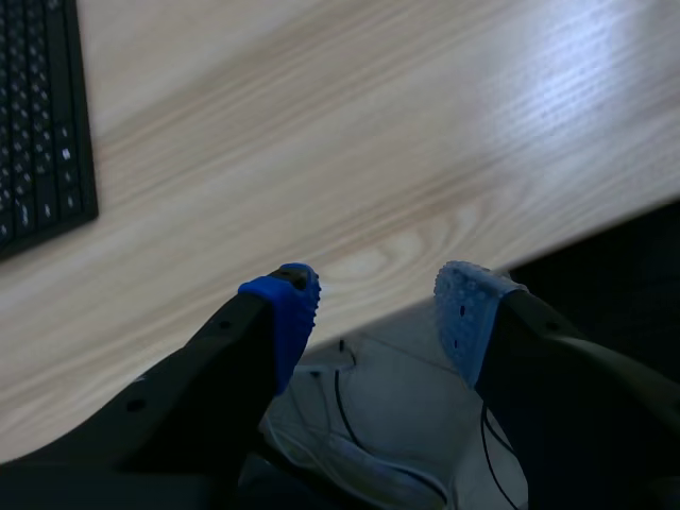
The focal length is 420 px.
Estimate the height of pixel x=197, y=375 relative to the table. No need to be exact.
About 140 mm.

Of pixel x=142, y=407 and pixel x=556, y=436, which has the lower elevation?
Pixel x=556, y=436.

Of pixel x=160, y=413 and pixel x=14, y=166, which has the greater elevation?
Pixel x=160, y=413.

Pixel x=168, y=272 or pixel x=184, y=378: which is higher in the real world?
Pixel x=184, y=378.

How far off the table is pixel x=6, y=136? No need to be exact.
About 17 mm.

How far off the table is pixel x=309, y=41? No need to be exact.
About 0 mm.

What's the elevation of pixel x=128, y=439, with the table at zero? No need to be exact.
About 155 mm.

